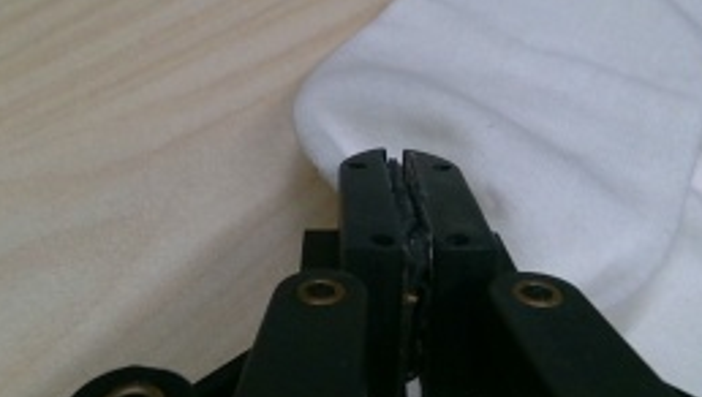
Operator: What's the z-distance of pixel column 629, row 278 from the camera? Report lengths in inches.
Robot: 4.4 inches
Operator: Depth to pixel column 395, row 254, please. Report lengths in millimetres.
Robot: 80 millimetres
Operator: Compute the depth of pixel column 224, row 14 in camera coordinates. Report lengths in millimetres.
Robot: 149 millimetres
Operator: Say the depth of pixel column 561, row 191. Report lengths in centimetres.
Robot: 11.7 centimetres
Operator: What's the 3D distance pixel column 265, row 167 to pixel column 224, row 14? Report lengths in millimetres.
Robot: 45 millimetres
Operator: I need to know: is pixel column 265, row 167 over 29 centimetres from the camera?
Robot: no
